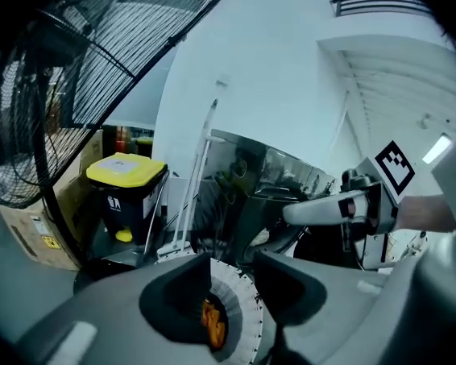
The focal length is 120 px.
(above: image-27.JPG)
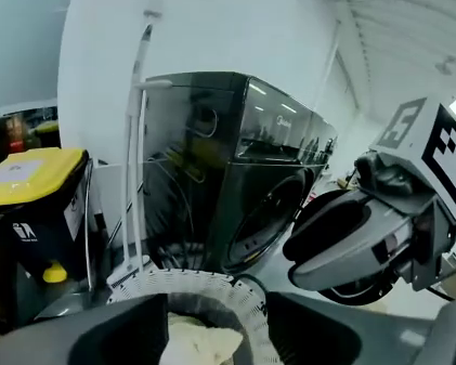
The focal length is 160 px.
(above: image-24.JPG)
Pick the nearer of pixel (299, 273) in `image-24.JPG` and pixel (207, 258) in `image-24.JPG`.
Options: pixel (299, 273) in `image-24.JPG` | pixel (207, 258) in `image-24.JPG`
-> pixel (299, 273) in `image-24.JPG`
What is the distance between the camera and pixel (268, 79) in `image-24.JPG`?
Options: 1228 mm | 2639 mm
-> 1228 mm
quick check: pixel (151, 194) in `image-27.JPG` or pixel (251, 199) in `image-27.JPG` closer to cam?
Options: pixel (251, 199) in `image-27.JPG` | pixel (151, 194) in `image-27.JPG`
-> pixel (251, 199) in `image-27.JPG`
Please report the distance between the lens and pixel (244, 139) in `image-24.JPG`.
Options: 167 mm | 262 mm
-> 262 mm
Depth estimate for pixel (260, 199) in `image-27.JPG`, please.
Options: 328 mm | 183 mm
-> 328 mm
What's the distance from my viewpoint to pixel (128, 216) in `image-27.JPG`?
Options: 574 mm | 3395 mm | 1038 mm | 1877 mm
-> 574 mm
